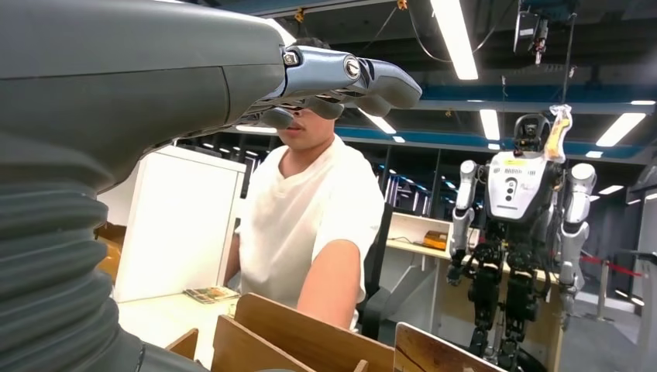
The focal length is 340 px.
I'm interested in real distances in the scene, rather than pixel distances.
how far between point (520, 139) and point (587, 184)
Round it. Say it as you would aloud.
forty-four centimetres
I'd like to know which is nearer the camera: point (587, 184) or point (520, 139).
point (587, 184)
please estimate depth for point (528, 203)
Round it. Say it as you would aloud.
one hundred seventy-three centimetres
